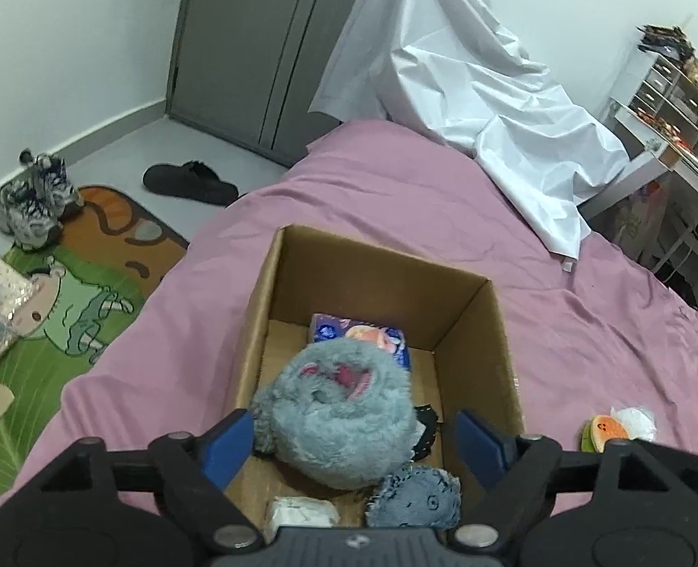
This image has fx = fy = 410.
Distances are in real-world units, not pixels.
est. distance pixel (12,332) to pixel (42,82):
66.6 cm
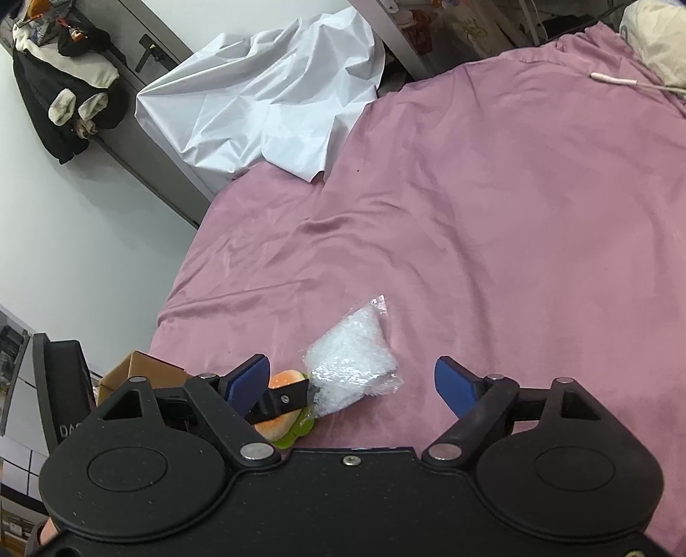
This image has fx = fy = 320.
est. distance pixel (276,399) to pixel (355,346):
6.0 cm
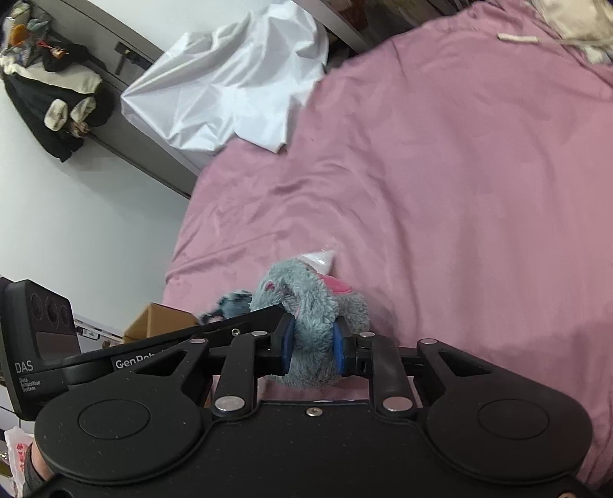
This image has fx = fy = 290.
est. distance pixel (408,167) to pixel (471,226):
9.0 cm
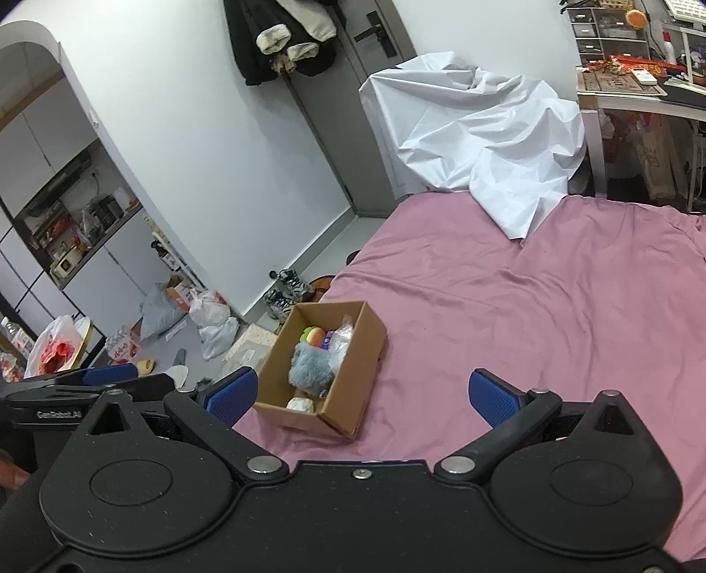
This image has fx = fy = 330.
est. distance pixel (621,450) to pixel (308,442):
47.0 cm
